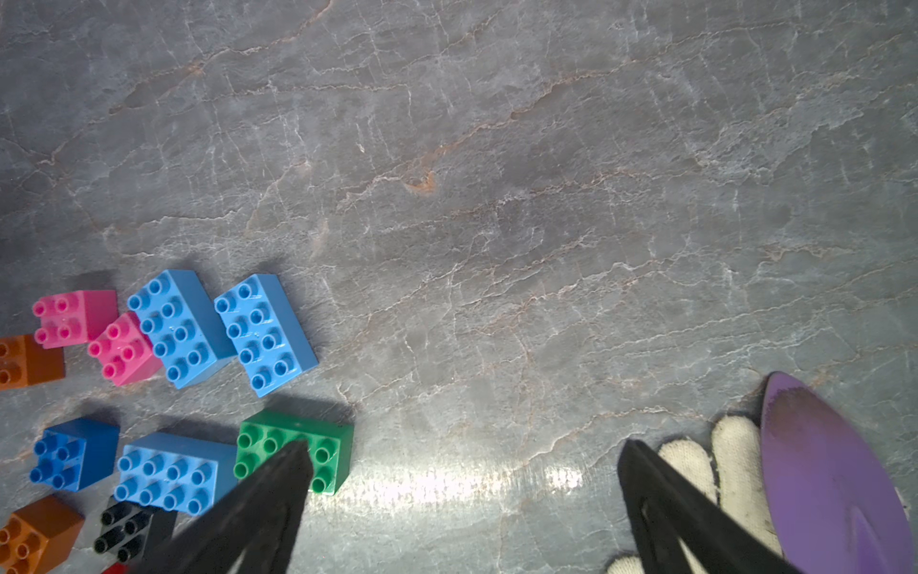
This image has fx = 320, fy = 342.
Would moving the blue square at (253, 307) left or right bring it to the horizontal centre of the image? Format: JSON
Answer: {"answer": "right"}
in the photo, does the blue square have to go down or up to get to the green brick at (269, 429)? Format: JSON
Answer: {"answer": "down"}
